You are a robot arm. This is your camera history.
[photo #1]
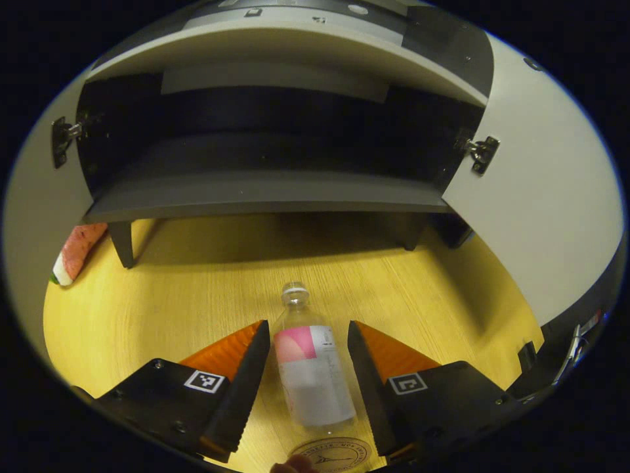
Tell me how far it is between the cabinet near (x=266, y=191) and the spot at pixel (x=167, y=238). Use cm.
19.7

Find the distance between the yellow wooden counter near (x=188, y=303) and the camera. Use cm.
19.9

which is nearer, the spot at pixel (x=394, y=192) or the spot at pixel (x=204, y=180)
spot at pixel (x=204, y=180)

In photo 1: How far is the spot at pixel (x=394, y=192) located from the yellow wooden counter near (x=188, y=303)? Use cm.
28.2

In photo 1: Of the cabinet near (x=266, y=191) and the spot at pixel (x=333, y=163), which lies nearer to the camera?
cabinet near (x=266, y=191)

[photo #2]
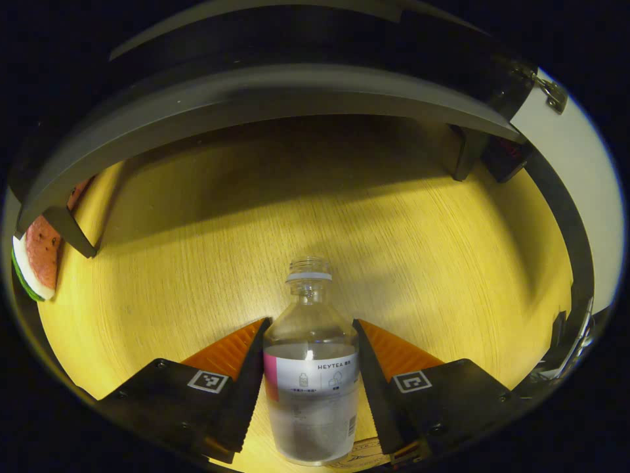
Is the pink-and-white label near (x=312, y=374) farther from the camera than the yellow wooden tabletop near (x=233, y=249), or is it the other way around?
yellow wooden tabletop

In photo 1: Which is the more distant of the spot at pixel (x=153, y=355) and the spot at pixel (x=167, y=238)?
spot at pixel (x=167, y=238)

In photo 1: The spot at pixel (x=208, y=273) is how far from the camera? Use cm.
23.5

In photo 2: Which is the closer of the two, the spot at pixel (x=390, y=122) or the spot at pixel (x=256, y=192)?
spot at pixel (x=256, y=192)

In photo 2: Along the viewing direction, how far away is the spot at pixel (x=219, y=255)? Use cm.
15.8

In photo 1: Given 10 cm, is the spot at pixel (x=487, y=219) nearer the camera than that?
No.

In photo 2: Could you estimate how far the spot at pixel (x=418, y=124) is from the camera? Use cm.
26.9

